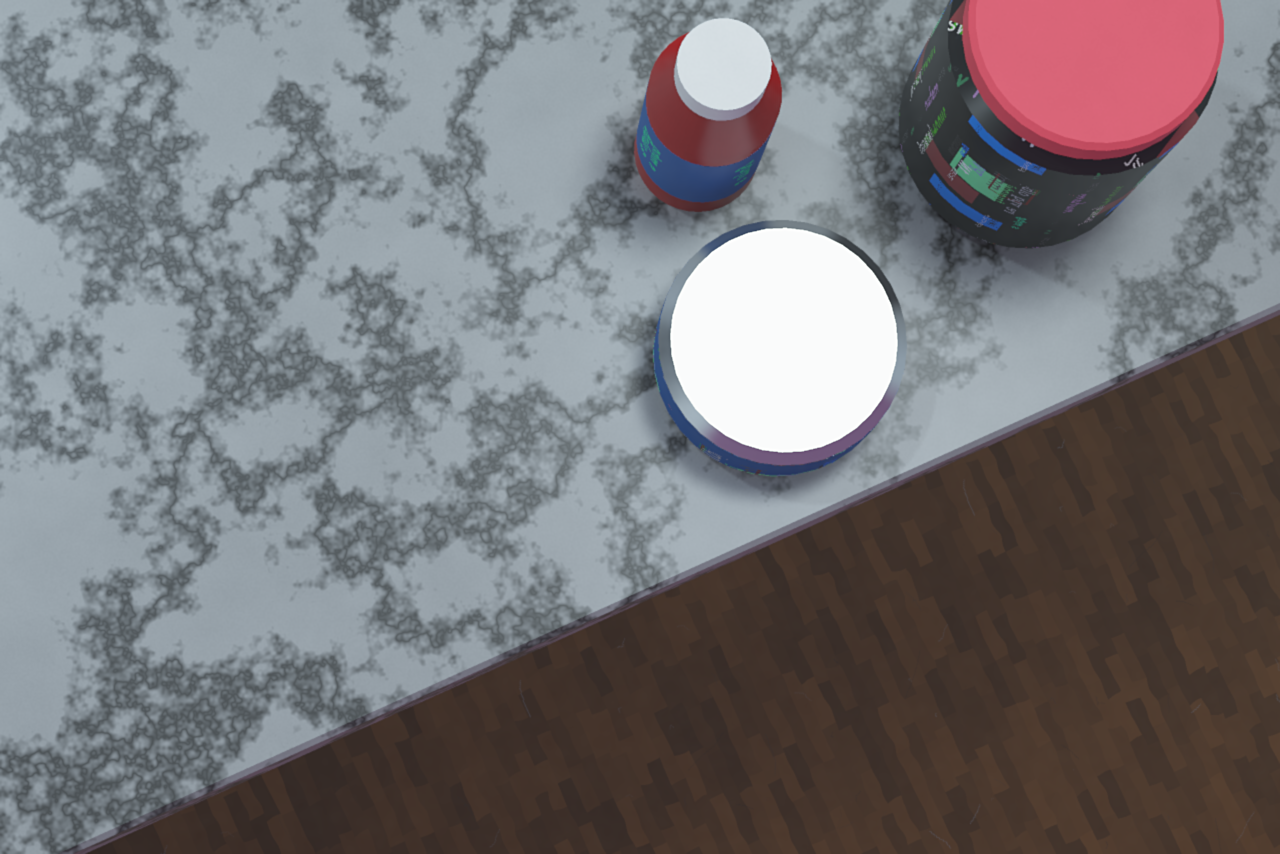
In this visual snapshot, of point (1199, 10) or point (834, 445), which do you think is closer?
point (1199, 10)

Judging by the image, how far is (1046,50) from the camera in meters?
0.913

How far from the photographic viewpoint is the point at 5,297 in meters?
1.014

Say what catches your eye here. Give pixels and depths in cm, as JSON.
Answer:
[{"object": "bottle", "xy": [707, 116], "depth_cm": 93.6}]

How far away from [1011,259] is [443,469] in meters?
0.214

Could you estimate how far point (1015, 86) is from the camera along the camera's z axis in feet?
2.986

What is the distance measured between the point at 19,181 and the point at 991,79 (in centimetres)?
34.4

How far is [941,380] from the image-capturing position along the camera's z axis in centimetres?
102.9

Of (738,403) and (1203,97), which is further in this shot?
(738,403)

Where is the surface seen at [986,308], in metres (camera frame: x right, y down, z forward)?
(0.122, -0.042, 1.034)

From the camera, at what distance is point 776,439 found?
38.84 inches

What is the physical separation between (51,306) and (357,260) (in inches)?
4.20

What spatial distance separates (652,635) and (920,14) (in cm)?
78.9

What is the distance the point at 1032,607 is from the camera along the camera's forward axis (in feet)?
5.907

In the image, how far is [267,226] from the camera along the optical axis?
3.357ft

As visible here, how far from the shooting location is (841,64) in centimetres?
104.5

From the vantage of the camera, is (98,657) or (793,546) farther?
(793,546)

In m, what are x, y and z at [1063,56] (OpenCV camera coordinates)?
(0.132, -0.115, 0.913)
